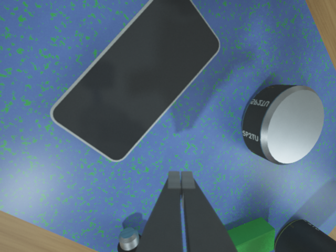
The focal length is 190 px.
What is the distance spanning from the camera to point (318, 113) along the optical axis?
0.197m

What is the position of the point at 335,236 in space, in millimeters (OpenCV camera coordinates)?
(308, 203, 345)

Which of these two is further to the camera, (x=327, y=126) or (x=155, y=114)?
(x=327, y=126)

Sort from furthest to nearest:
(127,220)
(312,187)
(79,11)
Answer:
(312,187) > (127,220) > (79,11)

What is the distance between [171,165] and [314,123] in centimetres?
15.8

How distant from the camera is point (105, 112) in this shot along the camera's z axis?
152 mm

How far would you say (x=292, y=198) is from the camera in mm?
274

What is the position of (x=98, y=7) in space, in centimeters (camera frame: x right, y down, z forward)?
(-5.2, -8.9, 14.1)

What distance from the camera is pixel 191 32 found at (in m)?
0.160

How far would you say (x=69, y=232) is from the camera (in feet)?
0.575

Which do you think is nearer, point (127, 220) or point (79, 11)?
point (79, 11)

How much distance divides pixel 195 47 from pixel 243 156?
0.138 m

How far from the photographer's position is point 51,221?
0.550ft

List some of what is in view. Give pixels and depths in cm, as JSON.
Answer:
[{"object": "can", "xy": [283, 122], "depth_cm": 18.3}, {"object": "phone", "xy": [137, 77], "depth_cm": 15.4}, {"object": "block", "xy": [253, 236], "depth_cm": 23.2}, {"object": "plug", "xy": [128, 240], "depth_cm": 17.4}]

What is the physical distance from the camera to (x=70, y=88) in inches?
5.55

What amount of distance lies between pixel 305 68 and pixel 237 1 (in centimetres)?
11.9

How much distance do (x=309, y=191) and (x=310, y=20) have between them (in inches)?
9.26

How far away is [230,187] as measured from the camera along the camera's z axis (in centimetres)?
22.9
